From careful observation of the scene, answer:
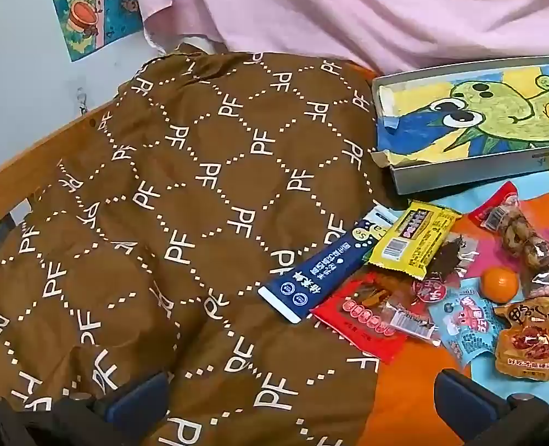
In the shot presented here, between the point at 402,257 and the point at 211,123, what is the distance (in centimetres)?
28.0

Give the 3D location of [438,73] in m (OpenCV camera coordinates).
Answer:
(0.249, -0.239, 0.573)

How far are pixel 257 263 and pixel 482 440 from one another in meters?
0.335

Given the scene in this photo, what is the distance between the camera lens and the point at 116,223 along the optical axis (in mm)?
378

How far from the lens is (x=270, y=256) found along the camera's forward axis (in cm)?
39.4

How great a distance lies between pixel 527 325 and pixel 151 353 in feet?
0.937

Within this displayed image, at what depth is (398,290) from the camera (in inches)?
13.32

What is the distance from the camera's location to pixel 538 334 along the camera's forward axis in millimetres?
259

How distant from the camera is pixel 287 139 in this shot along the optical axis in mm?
466

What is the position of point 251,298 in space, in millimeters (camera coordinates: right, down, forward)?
(-21, 68, 366)

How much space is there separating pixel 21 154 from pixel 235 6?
1.329ft

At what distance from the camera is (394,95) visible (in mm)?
591

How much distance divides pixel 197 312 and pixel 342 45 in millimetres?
484

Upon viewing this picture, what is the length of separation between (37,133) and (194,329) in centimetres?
89.1

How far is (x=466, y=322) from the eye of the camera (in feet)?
0.979

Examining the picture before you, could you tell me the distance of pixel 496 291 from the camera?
0.310 metres

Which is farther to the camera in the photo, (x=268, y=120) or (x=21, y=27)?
(x=21, y=27)

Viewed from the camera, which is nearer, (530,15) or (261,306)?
(261,306)

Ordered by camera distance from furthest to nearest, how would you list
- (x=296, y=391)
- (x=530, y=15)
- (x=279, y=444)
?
(x=530, y=15)
(x=296, y=391)
(x=279, y=444)

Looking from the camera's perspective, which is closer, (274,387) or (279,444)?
(279,444)

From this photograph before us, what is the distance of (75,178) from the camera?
440 millimetres

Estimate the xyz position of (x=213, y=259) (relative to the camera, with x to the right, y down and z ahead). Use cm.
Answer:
(-5.9, 3.5, 39.8)

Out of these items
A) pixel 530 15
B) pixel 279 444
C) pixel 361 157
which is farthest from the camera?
pixel 530 15
